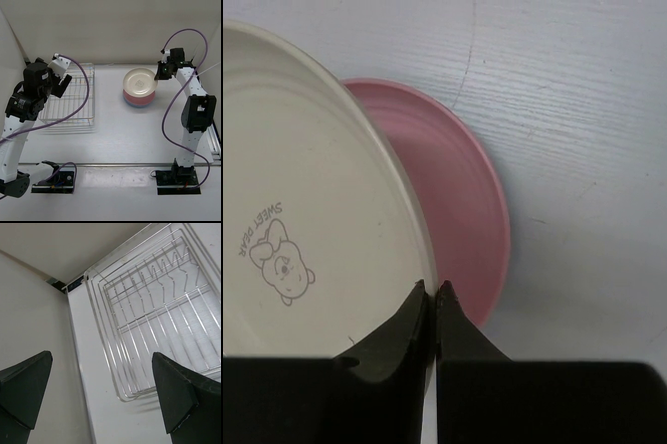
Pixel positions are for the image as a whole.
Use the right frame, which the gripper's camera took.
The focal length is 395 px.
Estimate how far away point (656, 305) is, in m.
0.260
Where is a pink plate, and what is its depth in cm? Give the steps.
Position in the image: (467, 200)
Endpoints: (399, 84), (500, 294)
Size in pixels = √((500 − 399)² + (294 − 84)²) = 233 px
True size ≈ 14.9 cm
Distance = focal length × true size / size in pixels = 395 × 14.9 / 233 = 25.3 cm
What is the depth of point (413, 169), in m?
0.275
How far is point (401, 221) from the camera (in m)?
0.153
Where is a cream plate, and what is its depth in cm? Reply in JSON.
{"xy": [262, 200], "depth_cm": 18.0}
